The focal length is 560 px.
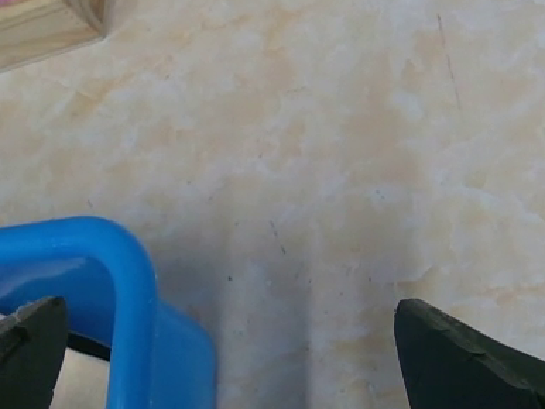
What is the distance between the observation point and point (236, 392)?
316 millimetres

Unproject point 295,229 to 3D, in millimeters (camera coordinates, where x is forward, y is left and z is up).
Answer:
(336, -14, -15)

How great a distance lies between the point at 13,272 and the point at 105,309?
53mm

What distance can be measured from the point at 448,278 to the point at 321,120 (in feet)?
0.410

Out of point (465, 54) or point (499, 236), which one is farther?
point (465, 54)

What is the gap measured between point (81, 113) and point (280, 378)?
261mm

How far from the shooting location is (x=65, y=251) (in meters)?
0.237

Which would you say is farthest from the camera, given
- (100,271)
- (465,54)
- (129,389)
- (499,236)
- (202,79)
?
(202,79)

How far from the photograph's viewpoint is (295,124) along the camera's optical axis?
35.9cm

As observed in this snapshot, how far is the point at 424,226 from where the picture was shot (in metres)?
0.309

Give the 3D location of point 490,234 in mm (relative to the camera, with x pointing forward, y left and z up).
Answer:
(295, -114, -16)

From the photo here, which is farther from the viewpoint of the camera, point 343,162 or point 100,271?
point 343,162

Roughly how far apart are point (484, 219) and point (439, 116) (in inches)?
2.63

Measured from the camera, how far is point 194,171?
37.6cm

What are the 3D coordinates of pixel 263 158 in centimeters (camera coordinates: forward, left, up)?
(36.0, 0.6, 2.9)

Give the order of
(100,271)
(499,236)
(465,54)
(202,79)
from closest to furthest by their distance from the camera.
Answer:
(100,271) → (499,236) → (465,54) → (202,79)

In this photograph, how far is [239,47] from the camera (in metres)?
0.395

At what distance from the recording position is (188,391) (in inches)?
11.01

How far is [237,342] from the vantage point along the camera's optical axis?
0.326m

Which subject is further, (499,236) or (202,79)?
(202,79)

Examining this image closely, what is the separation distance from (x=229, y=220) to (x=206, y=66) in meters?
0.120

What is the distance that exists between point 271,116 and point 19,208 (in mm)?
217

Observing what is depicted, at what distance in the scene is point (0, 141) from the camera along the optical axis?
45.8 centimetres
